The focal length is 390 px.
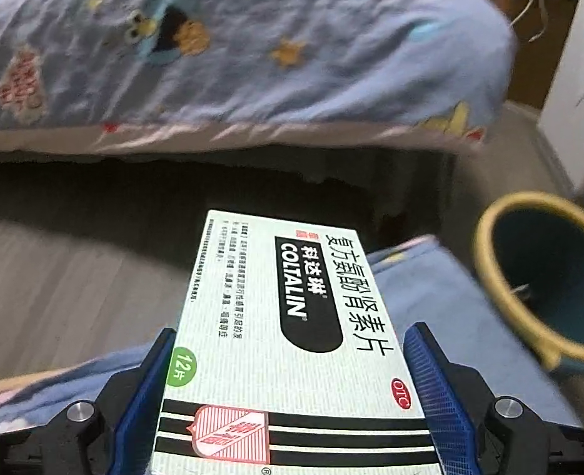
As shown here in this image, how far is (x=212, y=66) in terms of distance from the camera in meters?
0.509

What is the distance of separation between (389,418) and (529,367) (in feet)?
1.068

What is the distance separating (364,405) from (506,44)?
0.488m

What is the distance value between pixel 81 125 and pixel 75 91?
2.48 inches

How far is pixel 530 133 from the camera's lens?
1137mm

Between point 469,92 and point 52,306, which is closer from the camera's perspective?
point 469,92

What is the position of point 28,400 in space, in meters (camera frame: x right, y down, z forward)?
(-0.240, 0.148, 0.266)

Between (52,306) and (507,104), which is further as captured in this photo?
(507,104)

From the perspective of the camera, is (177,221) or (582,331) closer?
(582,331)

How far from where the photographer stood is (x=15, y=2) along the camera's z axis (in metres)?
0.504

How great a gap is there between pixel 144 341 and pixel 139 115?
14.26 inches

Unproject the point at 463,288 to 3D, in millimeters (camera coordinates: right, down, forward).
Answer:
(182, 54, 380)

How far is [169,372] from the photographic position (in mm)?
92

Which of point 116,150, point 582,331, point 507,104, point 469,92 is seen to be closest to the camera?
point 469,92

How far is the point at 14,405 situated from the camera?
0.262 meters

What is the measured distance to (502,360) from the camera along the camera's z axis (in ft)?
1.067

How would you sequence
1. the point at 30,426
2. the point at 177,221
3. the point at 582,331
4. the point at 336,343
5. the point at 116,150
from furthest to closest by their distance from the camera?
the point at 177,221, the point at 116,150, the point at 582,331, the point at 30,426, the point at 336,343

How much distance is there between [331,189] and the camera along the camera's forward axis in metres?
0.840

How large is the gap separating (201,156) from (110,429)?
616 millimetres

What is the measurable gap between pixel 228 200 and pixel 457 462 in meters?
0.766

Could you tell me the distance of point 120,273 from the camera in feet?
2.183

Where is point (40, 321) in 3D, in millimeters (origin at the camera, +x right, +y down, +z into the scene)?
(-455, 153, 579)

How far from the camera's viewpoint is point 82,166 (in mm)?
873
